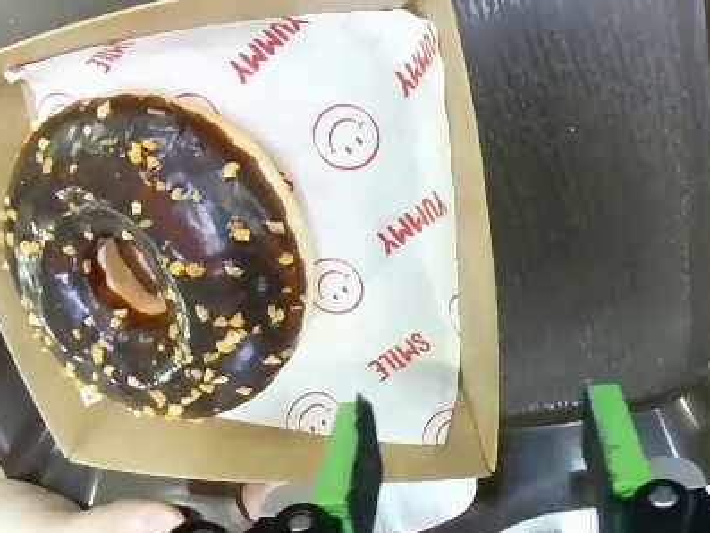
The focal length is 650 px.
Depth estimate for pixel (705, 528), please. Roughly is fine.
9 centimeters
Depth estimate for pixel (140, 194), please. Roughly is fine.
16 centimeters
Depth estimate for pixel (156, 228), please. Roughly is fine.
16 centimeters
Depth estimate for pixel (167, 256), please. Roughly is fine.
16 centimeters
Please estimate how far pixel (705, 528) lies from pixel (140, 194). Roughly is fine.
15 centimeters
